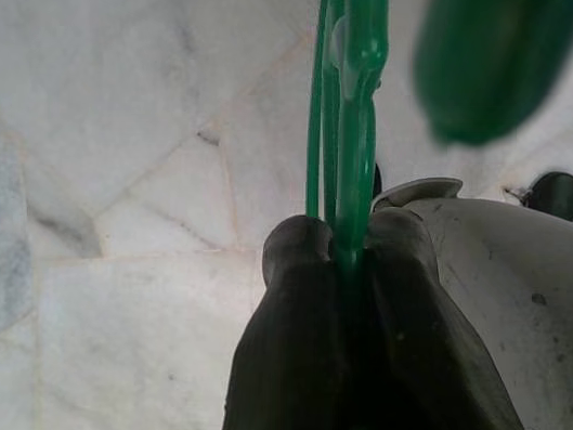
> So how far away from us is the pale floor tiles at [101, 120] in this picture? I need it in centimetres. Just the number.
63.5
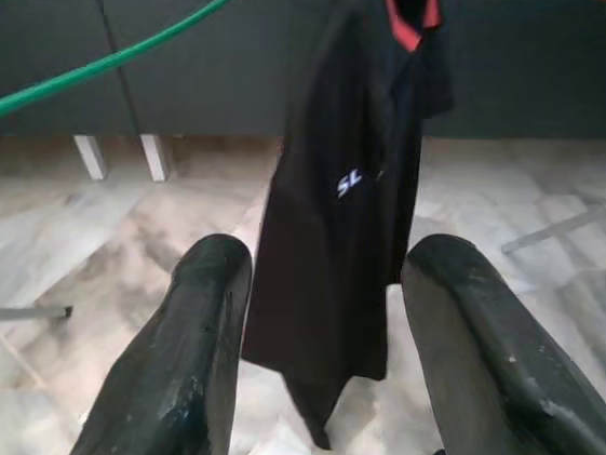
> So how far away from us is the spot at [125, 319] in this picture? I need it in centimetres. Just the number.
96.0
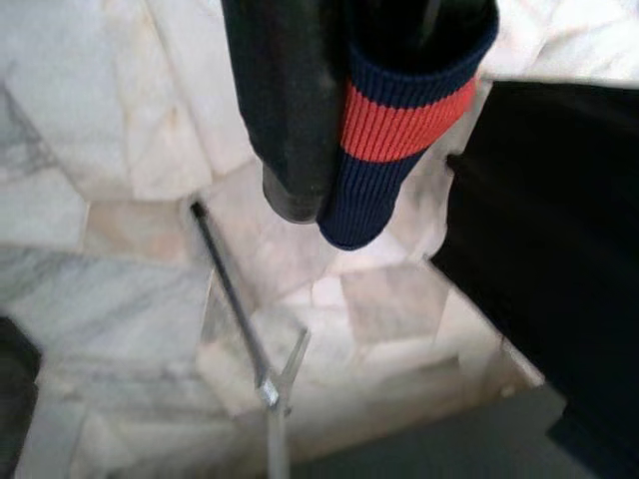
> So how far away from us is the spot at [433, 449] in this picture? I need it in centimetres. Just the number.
86.4
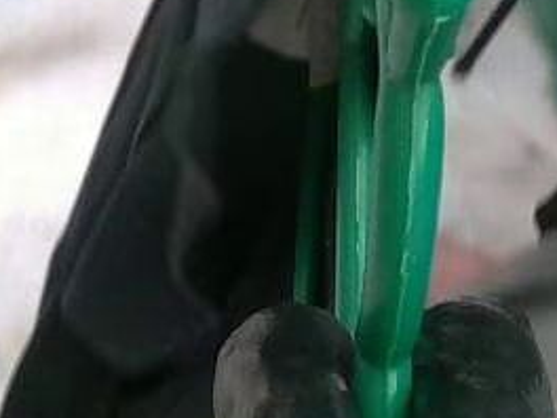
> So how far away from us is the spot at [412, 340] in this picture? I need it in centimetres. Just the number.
8.1
